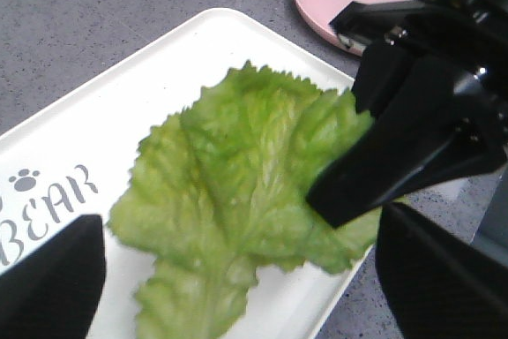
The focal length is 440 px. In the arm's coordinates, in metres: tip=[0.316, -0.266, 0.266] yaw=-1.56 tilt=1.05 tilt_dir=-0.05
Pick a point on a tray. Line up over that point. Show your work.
Tray: at (57, 168)
Where the gripper would land: (223, 289)
Error right in the image ≈ -0.116 m
Error up in the image ≈ 0.135 m
Image right, in the arm's axes = (cos(yaw), sin(yaw)) = (cos(-1.56), sin(-1.56)) = (0.011, -1.000)
Image up, in the arm's axes = (-sin(yaw), cos(yaw)) = (1.000, 0.011)
Move = error right * image right + error up * image up = -0.116 * (0.011, -1.000) + 0.135 * (1.000, 0.011) = (0.134, 0.117) m
Goal = tip + move = (0.316, -0.266) + (0.134, 0.117) = (0.450, -0.149) m
Length of the move = sqrt(0.134^2 + 0.117^2) = 0.178 m
Lined up to begin with (within 0.02 m)? 0.178 >= 0.02, so no
